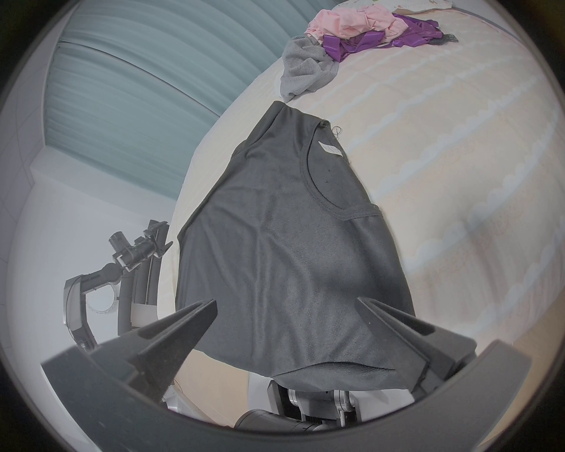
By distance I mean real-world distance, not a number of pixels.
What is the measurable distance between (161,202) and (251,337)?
2750 millimetres

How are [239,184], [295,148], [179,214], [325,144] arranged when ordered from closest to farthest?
[325,144]
[295,148]
[239,184]
[179,214]

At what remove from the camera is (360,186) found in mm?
150

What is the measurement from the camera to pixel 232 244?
0.28 metres

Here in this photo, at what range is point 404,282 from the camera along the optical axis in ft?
0.34

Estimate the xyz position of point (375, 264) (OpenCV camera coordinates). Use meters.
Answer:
(0.081, 0.035, 0.121)

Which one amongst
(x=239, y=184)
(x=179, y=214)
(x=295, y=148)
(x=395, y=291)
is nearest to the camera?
(x=395, y=291)

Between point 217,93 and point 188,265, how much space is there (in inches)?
59.78

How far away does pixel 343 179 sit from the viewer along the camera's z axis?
0.534 feet

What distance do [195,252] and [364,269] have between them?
0.42 meters

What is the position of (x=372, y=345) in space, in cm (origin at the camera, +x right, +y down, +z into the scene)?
(7.8, 10.4, 9.9)

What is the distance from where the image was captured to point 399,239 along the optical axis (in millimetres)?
118

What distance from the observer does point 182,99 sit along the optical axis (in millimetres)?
1024

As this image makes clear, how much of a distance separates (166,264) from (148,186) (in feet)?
7.10

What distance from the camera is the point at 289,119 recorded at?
27.4cm

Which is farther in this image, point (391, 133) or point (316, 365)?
point (391, 133)

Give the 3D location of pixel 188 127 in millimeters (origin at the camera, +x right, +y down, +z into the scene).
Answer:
(-1021, -1052, 1304)

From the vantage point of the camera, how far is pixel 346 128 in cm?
18.9

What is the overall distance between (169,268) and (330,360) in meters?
0.75

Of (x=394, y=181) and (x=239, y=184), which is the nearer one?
(x=394, y=181)

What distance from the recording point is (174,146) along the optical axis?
1.48 meters

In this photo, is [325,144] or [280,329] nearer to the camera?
[280,329]

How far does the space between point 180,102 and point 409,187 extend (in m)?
1.85
